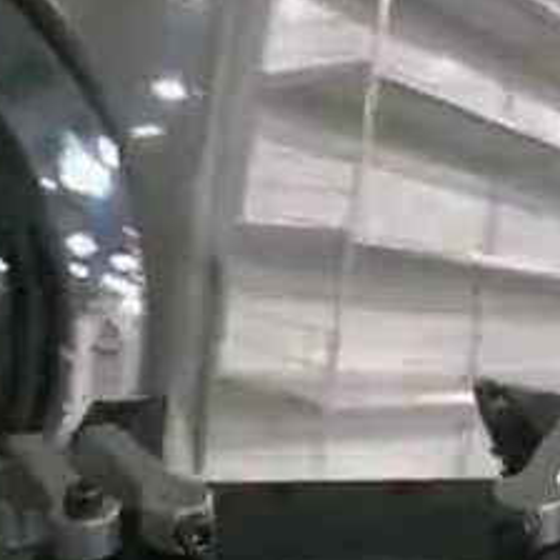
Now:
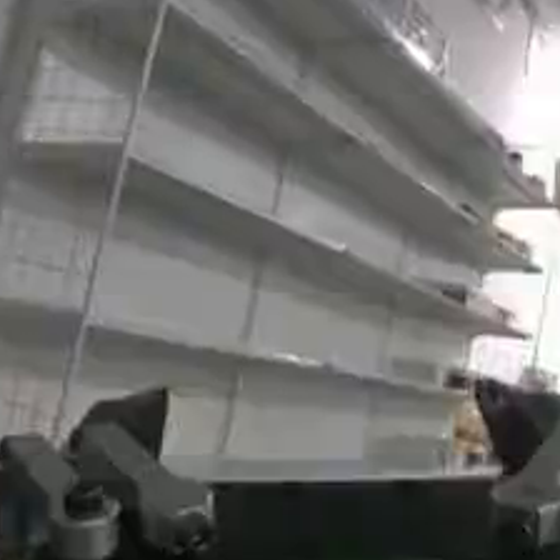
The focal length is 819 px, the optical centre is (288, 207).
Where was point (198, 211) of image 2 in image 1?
[437, 126]
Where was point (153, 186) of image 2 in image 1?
[395, 103]
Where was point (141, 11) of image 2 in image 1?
out of view
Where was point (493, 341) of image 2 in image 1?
out of view
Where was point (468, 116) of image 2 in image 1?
out of view
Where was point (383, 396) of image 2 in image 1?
out of view
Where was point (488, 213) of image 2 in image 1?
out of view
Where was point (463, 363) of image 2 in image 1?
out of view
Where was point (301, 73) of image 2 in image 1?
out of view
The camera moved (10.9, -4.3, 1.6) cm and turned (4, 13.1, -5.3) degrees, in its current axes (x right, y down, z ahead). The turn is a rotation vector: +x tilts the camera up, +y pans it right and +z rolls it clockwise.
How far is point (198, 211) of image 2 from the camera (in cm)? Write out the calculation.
In image 1: (437, 126)
Lens distortion: small
Corrected for the turn = (437, 126) rotated by (-4, -13.1, 5.3) degrees = (252, 190)
Parallax in x = 252 - 198 = 54 px
Pixels from centre = 252 - 288 = -36 px
Depth = (focal length * move right - pixels from centre * move ahead) / parallax = (819 * 10.9 - (-36) * 1.6) / 54 = (8927.1 - (-57.6)) / 54 = 8984.7 / 54 = 166.4 cm
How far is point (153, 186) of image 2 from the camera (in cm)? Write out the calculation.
In image 1: (395, 103)
Lens distortion: small
Corrected for the turn = (395, 103) rotated by (-4, -13.1, 5.3) degrees = (213, 163)
Parallax in x = 213 - 153 = 60 px
Pixels from centre = 213 - 288 = -75 px
Depth = (focal length * move right - pixels from centre * move ahead) / parallax = (819 * 10.9 - (-75) * 1.6) / 60 = (8927.1 - (-120)) / 60 = 9047.1 / 60 = 150.8 cm
